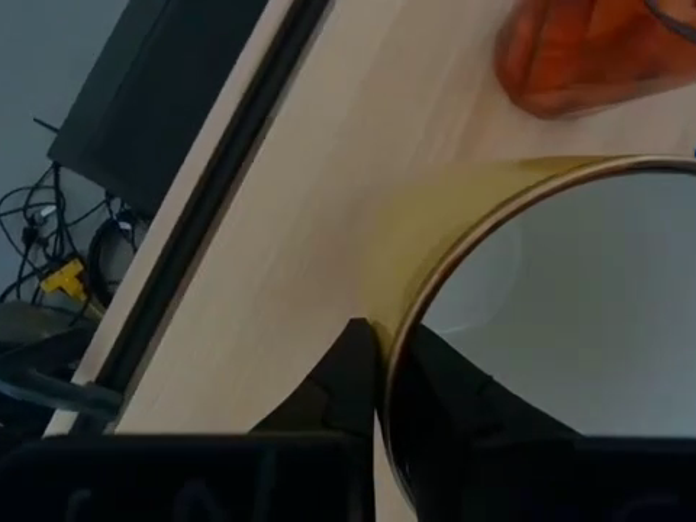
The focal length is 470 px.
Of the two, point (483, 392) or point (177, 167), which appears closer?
point (483, 392)

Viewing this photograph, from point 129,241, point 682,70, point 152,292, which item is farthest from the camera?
point 129,241

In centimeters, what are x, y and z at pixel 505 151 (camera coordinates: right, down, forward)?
(7.9, -5.5, 23.5)

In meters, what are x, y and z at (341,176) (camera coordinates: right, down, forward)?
(-0.003, -0.042, 0.232)

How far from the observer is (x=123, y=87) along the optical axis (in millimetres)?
724

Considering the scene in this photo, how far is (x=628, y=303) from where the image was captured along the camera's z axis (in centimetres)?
13.5

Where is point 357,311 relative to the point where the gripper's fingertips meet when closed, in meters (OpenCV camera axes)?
(-0.006, 0.005, 0.124)

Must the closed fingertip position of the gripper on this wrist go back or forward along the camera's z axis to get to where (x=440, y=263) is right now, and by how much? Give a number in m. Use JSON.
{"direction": "back", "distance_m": 0.023}

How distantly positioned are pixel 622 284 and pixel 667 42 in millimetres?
68

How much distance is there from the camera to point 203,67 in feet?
2.38

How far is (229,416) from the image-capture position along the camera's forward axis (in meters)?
0.23

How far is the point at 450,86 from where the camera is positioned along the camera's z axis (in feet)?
0.76

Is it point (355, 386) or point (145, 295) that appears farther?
point (145, 295)

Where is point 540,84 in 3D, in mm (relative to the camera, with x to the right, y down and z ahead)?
(81, -74, 197)

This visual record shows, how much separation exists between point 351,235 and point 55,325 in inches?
46.27

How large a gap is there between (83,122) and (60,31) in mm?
730

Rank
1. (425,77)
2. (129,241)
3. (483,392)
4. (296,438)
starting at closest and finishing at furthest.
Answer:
(296,438), (483,392), (425,77), (129,241)

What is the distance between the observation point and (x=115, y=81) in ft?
2.37

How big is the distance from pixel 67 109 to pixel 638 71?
1419 mm

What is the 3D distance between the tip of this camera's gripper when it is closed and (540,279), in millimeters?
64

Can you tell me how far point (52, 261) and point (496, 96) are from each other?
1.32 meters

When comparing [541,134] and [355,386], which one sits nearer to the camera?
[355,386]

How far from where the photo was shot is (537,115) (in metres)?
0.23

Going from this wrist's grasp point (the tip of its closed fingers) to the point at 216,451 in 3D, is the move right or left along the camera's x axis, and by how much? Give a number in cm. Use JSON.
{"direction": "left", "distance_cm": 2.0}

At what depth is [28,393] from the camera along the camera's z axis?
0.33m

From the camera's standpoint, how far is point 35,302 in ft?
4.03

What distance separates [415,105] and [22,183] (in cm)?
136.0
